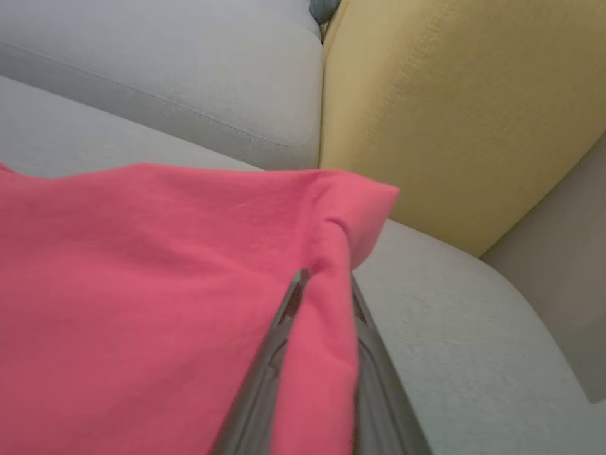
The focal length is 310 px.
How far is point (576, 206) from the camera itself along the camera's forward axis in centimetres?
41.1

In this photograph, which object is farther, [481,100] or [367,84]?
[367,84]

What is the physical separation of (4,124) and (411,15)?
1.351ft

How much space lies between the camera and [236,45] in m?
0.665

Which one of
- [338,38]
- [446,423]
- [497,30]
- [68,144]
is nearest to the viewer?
[446,423]

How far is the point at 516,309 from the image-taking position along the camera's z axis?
0.327 metres

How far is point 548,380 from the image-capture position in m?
0.249

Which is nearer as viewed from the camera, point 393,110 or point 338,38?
point 393,110

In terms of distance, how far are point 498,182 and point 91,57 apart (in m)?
0.586

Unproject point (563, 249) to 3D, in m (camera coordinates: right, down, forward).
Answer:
(0.366, 0.030, 0.410)

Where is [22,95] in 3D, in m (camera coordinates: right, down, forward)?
(-0.246, -0.115, 0.284)

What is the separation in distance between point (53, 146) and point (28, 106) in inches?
2.93

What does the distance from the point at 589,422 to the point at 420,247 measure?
0.214 metres

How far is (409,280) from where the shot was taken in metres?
0.274

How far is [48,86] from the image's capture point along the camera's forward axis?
43.3 centimetres

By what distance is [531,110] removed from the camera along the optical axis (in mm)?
365

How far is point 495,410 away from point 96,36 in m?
0.651

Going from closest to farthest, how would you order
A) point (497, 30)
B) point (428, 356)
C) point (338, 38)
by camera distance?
point (428, 356), point (497, 30), point (338, 38)

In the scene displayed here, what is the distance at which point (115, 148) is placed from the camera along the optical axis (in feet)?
0.871

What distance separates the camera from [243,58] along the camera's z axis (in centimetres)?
63.1

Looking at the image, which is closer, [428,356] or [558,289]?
[428,356]

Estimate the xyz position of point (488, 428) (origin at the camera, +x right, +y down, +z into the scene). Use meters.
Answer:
(0.121, 0.130, 0.183)

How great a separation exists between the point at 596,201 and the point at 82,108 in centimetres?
60.9
